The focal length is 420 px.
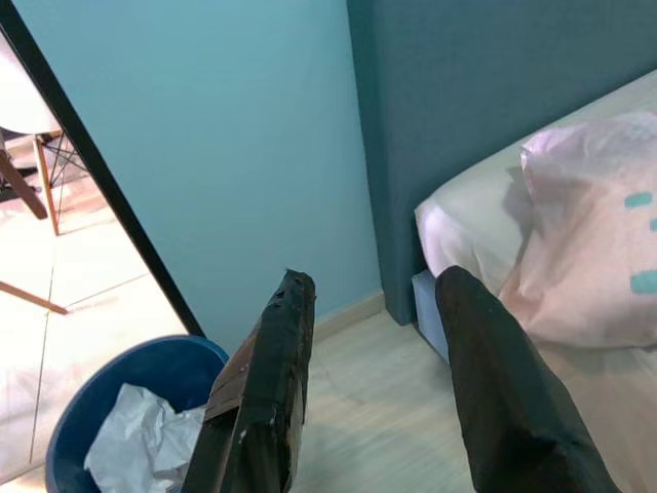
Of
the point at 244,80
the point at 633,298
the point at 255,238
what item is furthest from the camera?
the point at 255,238

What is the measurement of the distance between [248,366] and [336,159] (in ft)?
2.40

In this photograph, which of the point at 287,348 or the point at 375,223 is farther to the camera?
the point at 375,223

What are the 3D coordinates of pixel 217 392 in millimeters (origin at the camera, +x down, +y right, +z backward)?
(26, -20, -72)

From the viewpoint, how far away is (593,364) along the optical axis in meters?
0.49

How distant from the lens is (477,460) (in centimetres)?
7.4

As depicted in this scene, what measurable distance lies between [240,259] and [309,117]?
304 mm

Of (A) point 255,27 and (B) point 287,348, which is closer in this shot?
(B) point 287,348

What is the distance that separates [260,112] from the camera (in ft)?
2.18

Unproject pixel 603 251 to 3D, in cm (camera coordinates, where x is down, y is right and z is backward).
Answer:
(0.6, 26.6, -41.3)

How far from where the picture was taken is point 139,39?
0.54m

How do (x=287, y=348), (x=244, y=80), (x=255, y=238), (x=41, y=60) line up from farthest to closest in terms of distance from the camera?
(x=255, y=238), (x=244, y=80), (x=41, y=60), (x=287, y=348)

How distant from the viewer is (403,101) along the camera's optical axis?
655 millimetres

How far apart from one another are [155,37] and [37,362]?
3.372 ft

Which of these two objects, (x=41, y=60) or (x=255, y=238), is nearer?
(x=41, y=60)

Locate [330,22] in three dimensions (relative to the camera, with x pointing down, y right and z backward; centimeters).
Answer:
(-33.3, -0.5, -62.5)

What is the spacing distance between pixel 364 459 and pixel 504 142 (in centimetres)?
68.1

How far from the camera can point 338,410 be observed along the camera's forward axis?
91.0 cm

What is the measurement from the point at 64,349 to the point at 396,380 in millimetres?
928

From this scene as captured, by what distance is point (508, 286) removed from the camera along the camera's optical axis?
1.903 feet

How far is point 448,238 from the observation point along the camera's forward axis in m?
0.69

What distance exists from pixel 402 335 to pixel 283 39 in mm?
706

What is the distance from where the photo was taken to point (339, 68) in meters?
0.68
